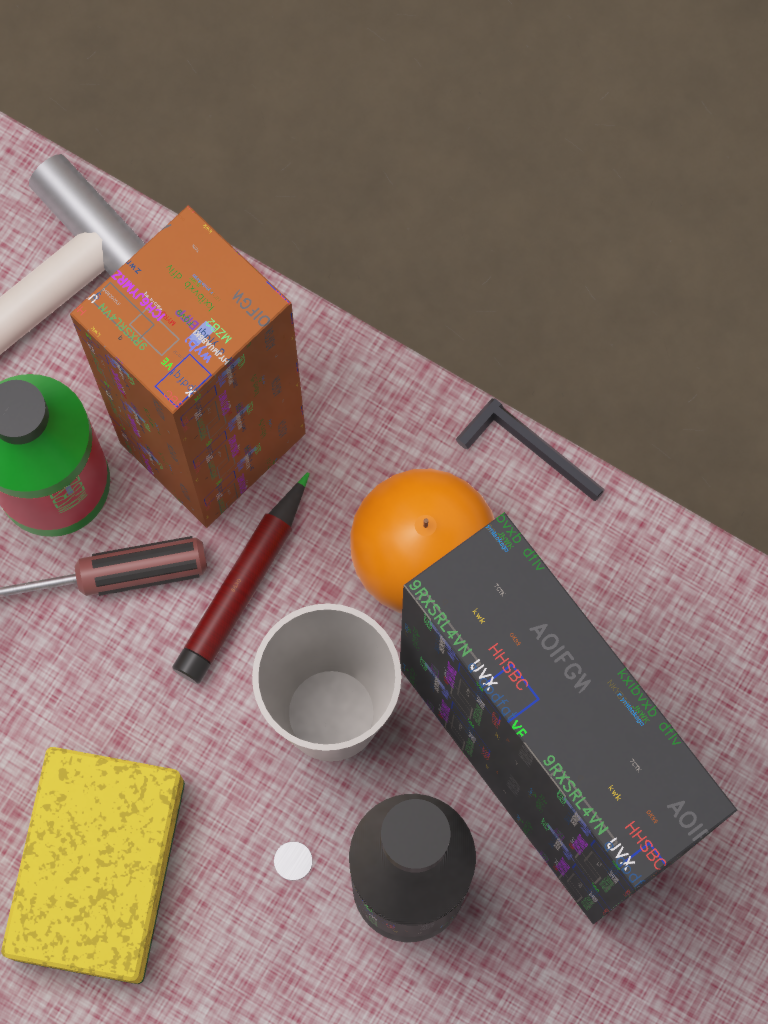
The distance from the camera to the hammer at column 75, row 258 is 1.251 metres.
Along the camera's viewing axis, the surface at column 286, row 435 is 1.221 metres out.
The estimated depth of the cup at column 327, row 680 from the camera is 1.211 metres.
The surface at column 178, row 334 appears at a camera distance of 1.042 metres.
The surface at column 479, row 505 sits 1.179 metres from the camera.
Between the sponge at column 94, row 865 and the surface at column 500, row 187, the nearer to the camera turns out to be the sponge at column 94, row 865.
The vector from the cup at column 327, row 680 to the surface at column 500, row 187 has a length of 0.931 metres.
